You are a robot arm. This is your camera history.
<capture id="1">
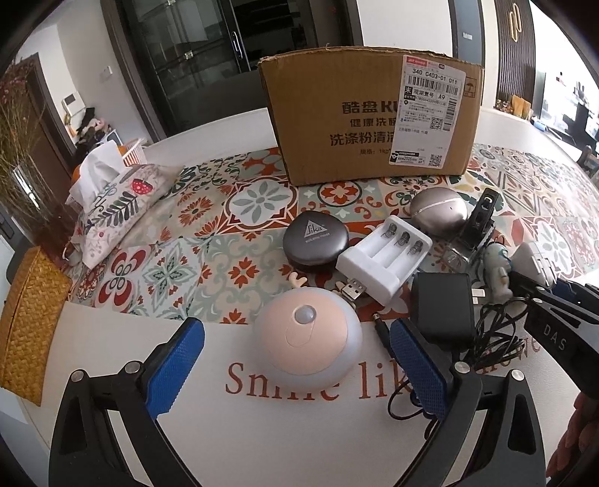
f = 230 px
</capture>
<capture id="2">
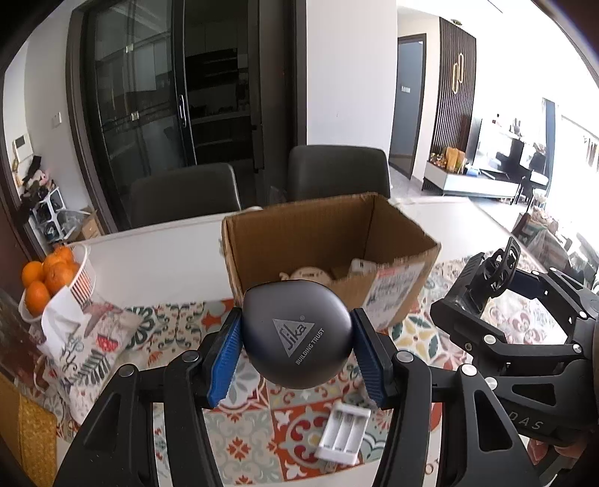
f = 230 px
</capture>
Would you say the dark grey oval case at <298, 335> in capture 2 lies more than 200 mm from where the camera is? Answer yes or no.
no

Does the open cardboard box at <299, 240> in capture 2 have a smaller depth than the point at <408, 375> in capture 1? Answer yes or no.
no

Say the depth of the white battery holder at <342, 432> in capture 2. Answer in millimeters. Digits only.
207

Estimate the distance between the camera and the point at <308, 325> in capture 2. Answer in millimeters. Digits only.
100

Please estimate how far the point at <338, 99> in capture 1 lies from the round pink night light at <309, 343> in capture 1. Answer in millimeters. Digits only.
203

